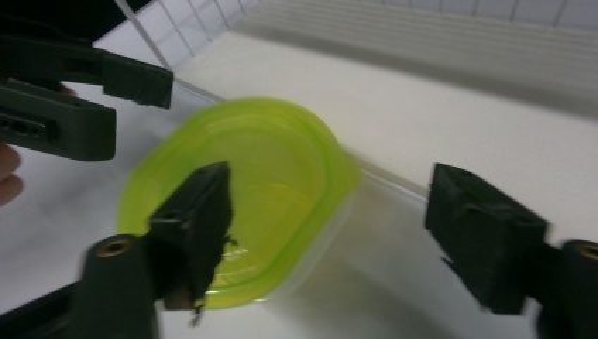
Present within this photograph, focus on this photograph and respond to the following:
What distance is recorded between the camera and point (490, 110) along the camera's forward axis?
0.592 ft

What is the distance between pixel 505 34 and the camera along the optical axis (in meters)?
0.213

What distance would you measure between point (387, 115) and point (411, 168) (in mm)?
44

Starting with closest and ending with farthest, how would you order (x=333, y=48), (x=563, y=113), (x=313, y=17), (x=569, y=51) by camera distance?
(x=563, y=113), (x=569, y=51), (x=333, y=48), (x=313, y=17)

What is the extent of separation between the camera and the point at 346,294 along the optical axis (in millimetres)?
156

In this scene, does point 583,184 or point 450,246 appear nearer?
point 450,246

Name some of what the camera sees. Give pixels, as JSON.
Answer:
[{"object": "lid", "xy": [247, 184]}]

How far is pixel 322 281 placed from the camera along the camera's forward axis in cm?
16.3

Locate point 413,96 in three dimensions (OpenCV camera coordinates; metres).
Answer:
(0.076, -0.048, 0.201)

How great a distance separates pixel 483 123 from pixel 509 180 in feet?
0.128

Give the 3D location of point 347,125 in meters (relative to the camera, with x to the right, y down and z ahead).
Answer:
(0.032, -0.029, 0.202)

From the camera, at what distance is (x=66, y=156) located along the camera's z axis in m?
0.121

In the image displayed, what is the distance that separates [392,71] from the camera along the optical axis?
22.0cm

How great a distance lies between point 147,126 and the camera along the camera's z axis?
0.914 feet

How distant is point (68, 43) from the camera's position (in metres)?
0.179

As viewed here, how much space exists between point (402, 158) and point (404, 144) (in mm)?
10

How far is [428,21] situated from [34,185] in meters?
0.362

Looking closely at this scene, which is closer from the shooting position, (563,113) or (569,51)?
(563,113)
